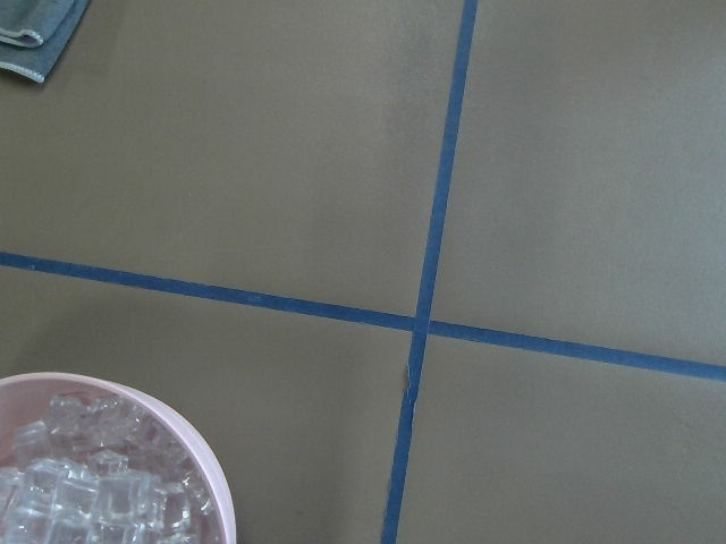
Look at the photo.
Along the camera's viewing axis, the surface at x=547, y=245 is 0.37m out.
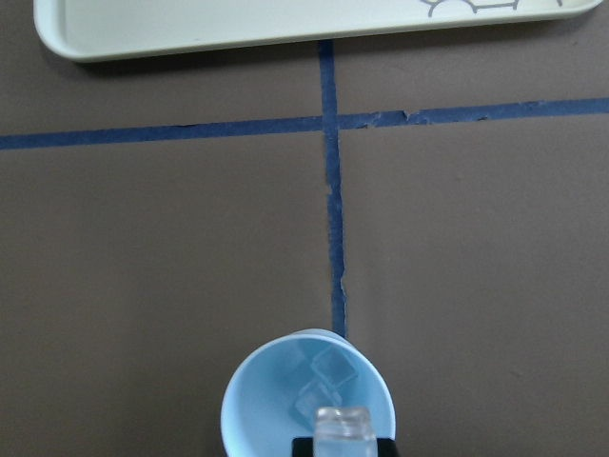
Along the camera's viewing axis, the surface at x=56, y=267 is 0.29m out.
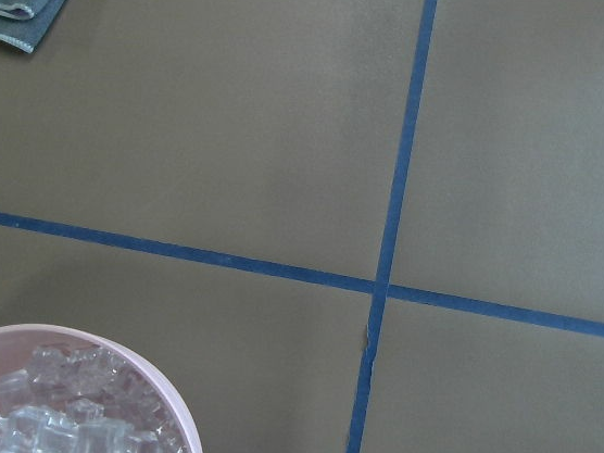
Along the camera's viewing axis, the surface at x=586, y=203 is 0.38m out.
